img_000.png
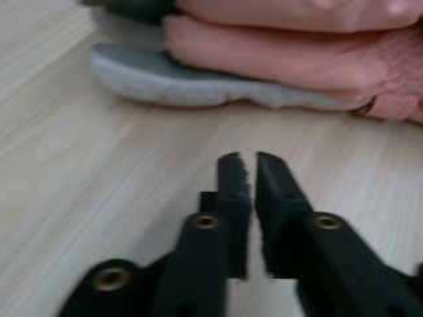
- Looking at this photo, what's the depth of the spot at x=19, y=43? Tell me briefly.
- About 6.8 inches from the camera.
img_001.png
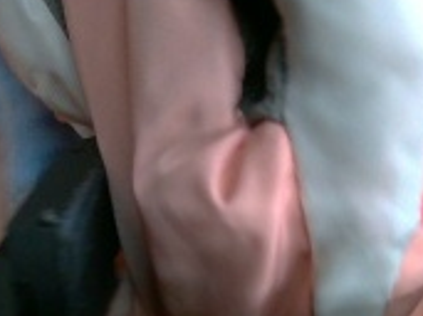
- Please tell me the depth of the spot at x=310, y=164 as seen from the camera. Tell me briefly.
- Its depth is about 2.6 inches.
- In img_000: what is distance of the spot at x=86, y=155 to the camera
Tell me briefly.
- Its depth is about 5.6 inches.
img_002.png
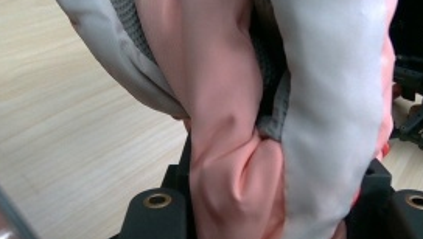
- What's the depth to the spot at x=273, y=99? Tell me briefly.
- Around 2.8 inches.
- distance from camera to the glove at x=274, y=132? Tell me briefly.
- The camera is 2.6 inches from the glove at x=274, y=132.
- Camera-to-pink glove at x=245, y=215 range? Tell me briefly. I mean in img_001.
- It's roughly 2.5 inches from the lens.
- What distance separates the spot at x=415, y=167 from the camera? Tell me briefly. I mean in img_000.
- Its depth is about 5.8 inches.
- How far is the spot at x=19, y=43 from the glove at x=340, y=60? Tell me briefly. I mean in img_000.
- 7.1 inches or so.
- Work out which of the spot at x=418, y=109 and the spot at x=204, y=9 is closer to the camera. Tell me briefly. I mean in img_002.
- Closer: the spot at x=204, y=9
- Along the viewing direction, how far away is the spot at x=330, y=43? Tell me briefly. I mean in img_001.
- The spot at x=330, y=43 sits about 2.4 inches away.
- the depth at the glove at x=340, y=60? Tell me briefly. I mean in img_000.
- I'd estimate 5.3 inches.
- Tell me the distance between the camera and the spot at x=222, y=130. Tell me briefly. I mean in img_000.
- Close to 6.0 inches.
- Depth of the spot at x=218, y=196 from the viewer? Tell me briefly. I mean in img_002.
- It's roughly 2.7 inches from the lens.
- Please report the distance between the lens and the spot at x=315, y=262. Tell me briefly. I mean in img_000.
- 2.5 inches or so.
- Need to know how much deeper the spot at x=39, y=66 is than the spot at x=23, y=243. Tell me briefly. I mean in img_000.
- Around 1.7 inches deeper.
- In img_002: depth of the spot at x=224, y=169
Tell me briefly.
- About 2.7 inches from the camera.
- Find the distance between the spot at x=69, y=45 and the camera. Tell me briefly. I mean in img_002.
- Approximately 12.8 inches.
